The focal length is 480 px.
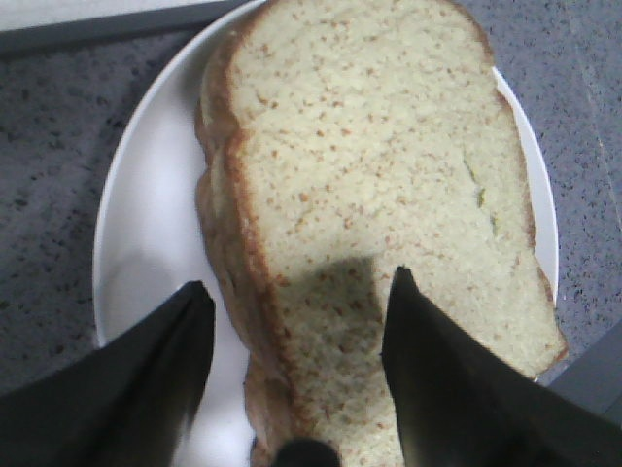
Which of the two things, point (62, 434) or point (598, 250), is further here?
point (598, 250)

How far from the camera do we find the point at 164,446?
89mm

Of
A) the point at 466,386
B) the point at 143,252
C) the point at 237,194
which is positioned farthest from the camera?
the point at 143,252

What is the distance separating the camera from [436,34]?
0.492 feet

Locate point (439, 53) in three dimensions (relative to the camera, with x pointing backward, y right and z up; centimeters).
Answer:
(-15.1, 4.0, 5.0)

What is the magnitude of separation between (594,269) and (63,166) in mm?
256

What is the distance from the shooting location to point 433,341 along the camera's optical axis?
0.095m

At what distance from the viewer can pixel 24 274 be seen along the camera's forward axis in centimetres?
12.8

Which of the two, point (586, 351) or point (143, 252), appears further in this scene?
point (586, 351)

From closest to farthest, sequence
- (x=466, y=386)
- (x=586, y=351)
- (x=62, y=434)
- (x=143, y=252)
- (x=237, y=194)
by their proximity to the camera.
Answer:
(x=62, y=434) < (x=466, y=386) < (x=237, y=194) < (x=143, y=252) < (x=586, y=351)

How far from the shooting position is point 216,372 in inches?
5.90

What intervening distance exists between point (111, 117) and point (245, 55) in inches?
1.91

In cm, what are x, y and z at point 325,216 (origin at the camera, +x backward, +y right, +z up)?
(-12.9, 0.4, -0.1)

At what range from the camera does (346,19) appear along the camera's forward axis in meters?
0.134

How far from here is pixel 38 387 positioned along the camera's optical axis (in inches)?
2.74

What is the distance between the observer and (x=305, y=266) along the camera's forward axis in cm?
12.5

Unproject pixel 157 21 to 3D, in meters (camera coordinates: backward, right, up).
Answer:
(-0.142, -0.046, 0.056)

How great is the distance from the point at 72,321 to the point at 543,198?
18.5 cm

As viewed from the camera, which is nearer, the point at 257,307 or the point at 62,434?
the point at 62,434

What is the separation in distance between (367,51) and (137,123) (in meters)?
0.067

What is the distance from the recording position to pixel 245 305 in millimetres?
132
